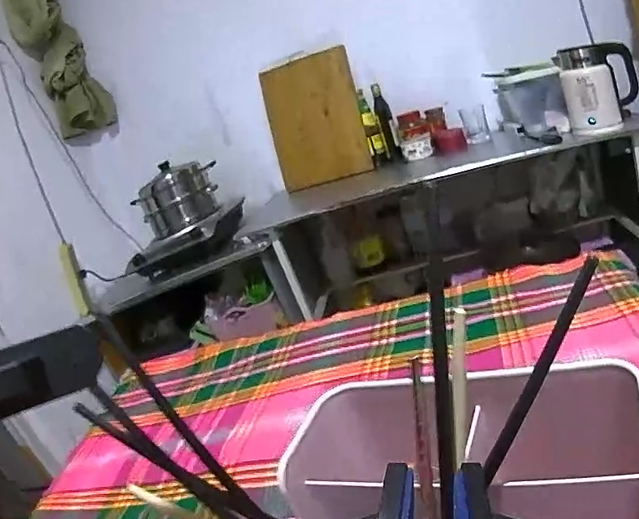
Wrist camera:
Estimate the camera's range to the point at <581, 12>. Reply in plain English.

Looking through the camera, the point at <581, 12> is about 1.36 metres away.

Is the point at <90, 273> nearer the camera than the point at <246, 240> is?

No

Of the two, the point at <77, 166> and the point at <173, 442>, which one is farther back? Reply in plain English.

Between the point at <77, 166> and the point at <173, 442>, the object deeper in the scene is the point at <77, 166>.

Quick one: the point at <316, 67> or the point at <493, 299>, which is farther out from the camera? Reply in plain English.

As for the point at <493, 299> and the point at <316, 67>, the farther away is the point at <316, 67>.

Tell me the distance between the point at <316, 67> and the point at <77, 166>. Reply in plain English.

The distance from the point at <316, 67> to the point at <77, 166> is 0.94 metres.

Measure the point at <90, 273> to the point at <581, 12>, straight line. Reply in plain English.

The point at <90, 273> and the point at <581, 12> are 1.87 metres apart.

